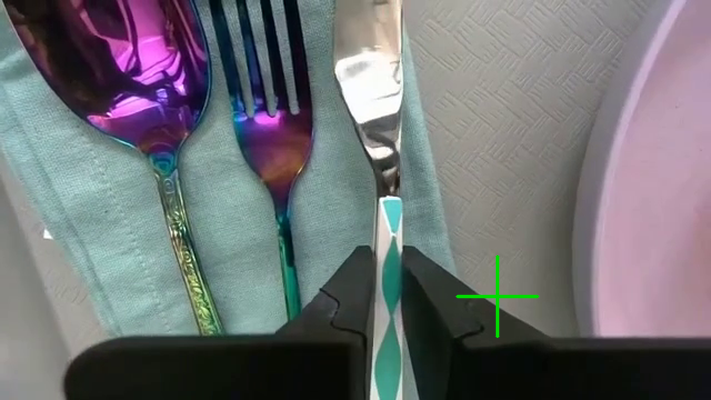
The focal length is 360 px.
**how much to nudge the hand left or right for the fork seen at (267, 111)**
left 3.8 centimetres

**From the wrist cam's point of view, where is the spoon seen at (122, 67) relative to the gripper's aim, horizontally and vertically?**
left 7.7 centimetres, up 5.7 centimetres

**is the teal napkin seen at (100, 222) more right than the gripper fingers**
no

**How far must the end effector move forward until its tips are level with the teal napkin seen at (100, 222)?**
1.0 centimetres

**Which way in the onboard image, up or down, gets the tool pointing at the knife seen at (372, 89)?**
up

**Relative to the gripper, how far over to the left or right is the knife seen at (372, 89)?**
left 0.6 centimetres

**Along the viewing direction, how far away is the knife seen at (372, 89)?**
10.1 centimetres

